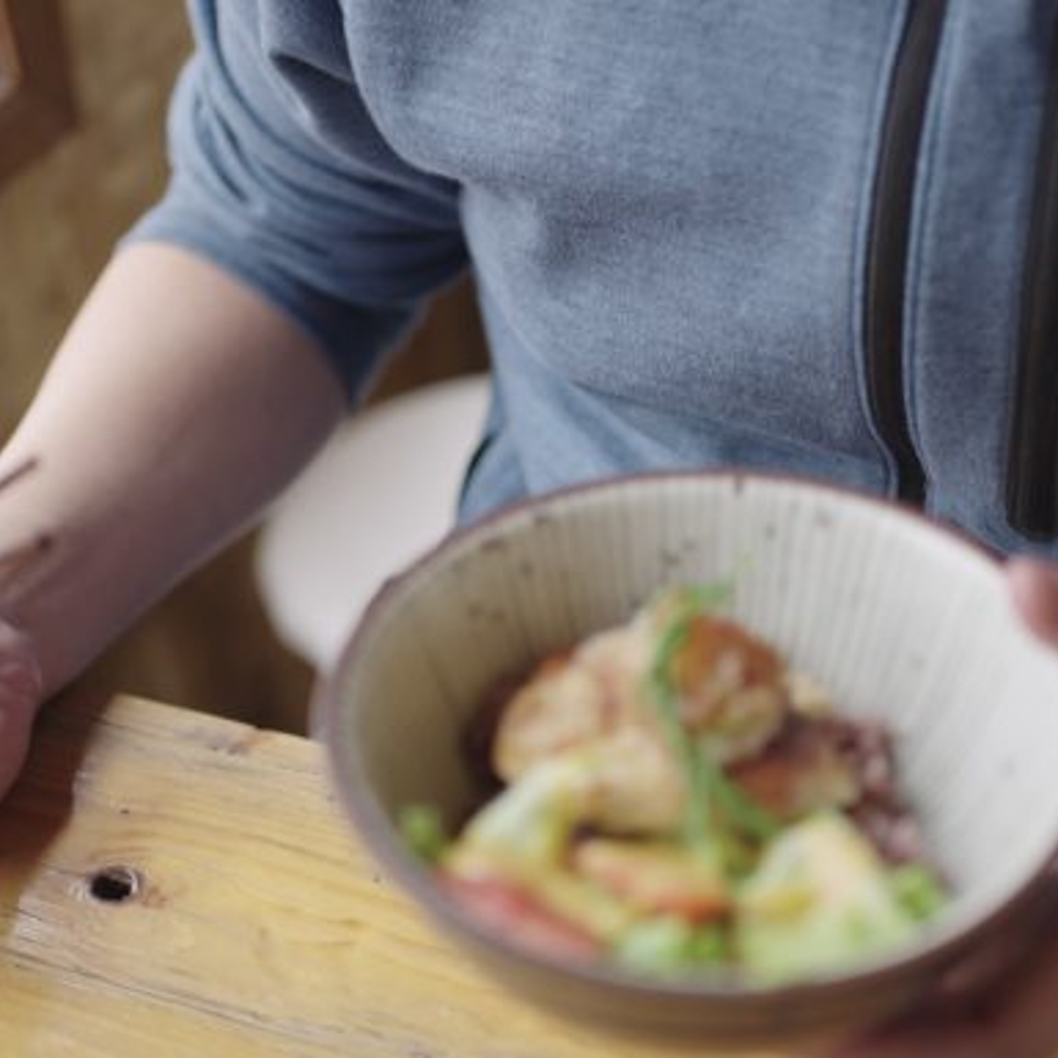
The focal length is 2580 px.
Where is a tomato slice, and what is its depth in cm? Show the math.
Pixel: (523, 919)
Opposite edges: (441, 878), (600, 957)
Size in pixels = √((600 - 441)² + (957 - 878)²) = 178 px
Actual size ≈ 3.7 cm
Distance from the camera = focal length × actual size / size in pixels = 2580 × 3.7 / 178 = 53.6 cm
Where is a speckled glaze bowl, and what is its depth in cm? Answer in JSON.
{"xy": [828, 627], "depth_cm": 61.2}
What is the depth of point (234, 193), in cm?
93.5
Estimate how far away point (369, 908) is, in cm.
71.4
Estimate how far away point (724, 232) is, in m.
0.752
